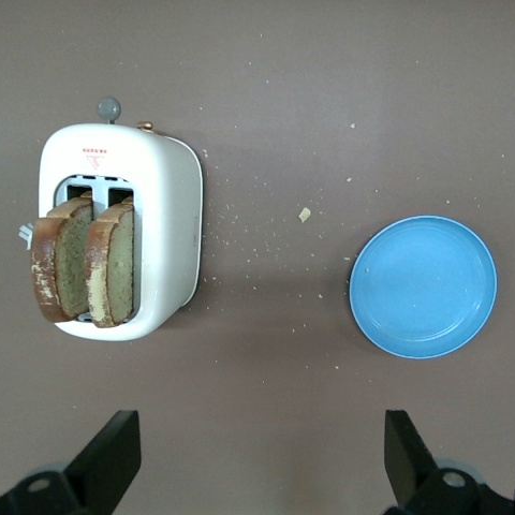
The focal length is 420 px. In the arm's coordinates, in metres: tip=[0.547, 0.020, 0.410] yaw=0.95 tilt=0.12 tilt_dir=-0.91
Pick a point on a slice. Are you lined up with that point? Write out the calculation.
Slice: pixel (58, 238)
Spot straight below the gripper: (292, 246)
Gap right in the picture ≈ -0.192 m
Gap up in the picture ≈ 0.046 m
Picture right, in the arm's axes = (cos(yaw), sin(yaw)) = (cos(0.95), sin(0.95)) = (0.582, 0.813)
Picture up, in the arm's axes = (-sin(yaw), cos(yaw)) = (-0.813, 0.582)
Move = gap right × picture right + gap up × picture up = -0.192 × (0.582, 0.813) + 0.046 × (-0.813, 0.582) = (-0.149, -0.129) m
Target = tip + move = (0.547, 0.020) + (-0.149, -0.129) = (0.398, -0.109) m
Length of the move = √((-0.149)² + (-0.129)²) = 0.197 m
Lined up (within 0.02 m)? 0.197 ≥ 0.02, so no
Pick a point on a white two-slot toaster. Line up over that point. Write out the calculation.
White two-slot toaster: pixel (118, 161)
Spot straight below the gripper: (292, 246)
Gap right in the picture ≈ -0.161 m
Gap up in the picture ≈ 0.112 m
Picture right, in the arm's axes = (cos(yaw), sin(yaw)) = (cos(0.95), sin(0.95)) = (0.582, 0.813)
Picture up, in the arm's axes = (-sin(yaw), cos(yaw)) = (-0.813, 0.582)
Move = gap right × picture right + gap up × picture up = -0.161 × (0.582, 0.813) + 0.112 × (-0.813, 0.582) = (-0.185, -0.066) m
Target = tip + move = (0.547, 0.020) + (-0.185, -0.066) = (0.362, -0.046) m
Length of the move = √((-0.185)² + (-0.066)²) = 0.196 m
Lined up to begin with (within 0.02 m)? 0.196 ≥ 0.02, so no
